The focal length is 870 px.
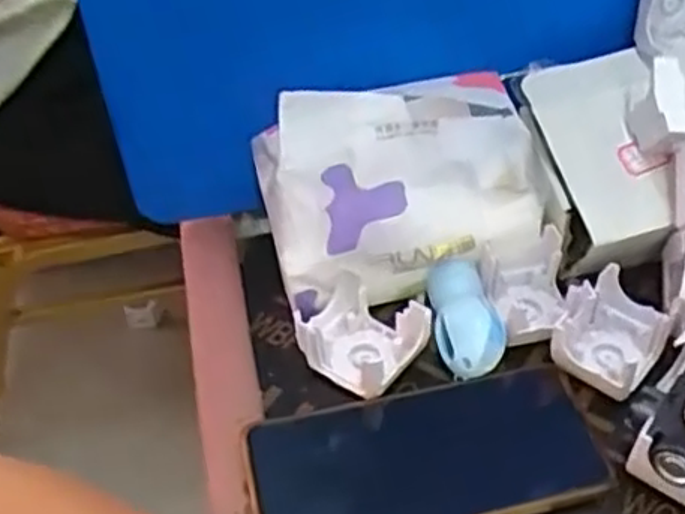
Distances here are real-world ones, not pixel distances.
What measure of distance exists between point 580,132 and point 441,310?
13.3 centimetres

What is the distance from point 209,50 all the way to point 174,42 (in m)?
0.017

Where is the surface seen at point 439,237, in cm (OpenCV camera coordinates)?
(5.3, -1.0, 46.5)

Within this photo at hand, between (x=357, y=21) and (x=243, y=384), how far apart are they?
205 mm

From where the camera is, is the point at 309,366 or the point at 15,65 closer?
the point at 309,366

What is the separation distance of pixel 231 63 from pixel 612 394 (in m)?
0.260

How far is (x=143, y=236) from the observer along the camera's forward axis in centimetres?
104.1

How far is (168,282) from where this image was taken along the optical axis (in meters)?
1.108

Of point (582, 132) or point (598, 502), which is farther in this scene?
point (582, 132)

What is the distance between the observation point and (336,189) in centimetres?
43.7

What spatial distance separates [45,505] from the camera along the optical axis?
1.089 feet

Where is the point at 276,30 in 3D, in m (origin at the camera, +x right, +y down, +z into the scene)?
(-0.031, -0.112, 0.440)

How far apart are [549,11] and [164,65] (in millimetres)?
253

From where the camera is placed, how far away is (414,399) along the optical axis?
0.425 metres

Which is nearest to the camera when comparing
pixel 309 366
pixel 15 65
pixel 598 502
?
pixel 598 502

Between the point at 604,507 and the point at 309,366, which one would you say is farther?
the point at 309,366

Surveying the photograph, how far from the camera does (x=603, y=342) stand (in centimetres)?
45.2

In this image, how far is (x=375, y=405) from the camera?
42.2cm

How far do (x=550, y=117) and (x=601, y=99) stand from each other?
0.100ft

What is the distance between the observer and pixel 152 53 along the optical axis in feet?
1.513

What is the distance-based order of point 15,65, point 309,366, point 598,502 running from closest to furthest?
1. point 598,502
2. point 309,366
3. point 15,65

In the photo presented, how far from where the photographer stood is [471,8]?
1.758ft

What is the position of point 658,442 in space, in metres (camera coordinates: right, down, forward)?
(0.137, 0.080, 0.359)
